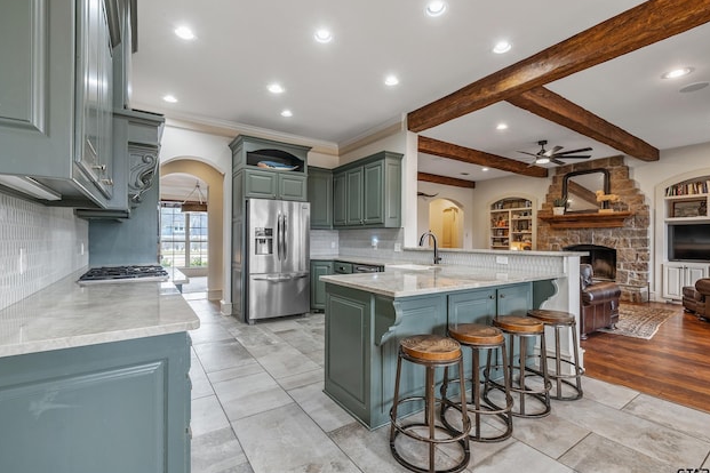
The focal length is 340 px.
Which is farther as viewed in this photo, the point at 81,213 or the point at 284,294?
the point at 284,294

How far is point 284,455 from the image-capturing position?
6.29ft

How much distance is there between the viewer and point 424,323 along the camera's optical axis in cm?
233

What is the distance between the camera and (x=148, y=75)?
3729mm

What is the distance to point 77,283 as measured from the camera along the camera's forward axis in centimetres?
198

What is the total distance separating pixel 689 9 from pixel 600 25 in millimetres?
548

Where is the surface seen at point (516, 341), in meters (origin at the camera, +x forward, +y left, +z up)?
(3.04, -1.47, -0.95)

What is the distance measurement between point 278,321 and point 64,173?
436 centimetres

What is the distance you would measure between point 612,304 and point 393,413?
415 centimetres

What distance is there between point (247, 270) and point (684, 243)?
26.0 ft

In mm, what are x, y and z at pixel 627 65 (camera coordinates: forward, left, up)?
(3368, -2767, 1737)

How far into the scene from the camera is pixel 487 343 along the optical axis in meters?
2.02

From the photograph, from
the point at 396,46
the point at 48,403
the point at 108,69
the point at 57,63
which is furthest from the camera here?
the point at 396,46

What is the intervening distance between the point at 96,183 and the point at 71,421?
2.57 feet

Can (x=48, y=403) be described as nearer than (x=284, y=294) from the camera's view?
Yes

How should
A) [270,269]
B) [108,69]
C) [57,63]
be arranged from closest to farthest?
1. [57,63]
2. [108,69]
3. [270,269]

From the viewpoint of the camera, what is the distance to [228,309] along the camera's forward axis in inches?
208

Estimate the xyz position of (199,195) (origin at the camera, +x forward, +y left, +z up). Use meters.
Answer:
(10.50, 4.84, 1.27)

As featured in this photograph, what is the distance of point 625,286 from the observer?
266 inches

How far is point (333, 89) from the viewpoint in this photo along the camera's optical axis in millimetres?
4038

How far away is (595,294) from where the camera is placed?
13.8ft

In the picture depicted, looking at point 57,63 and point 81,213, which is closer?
point 57,63

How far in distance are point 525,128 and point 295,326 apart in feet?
15.4
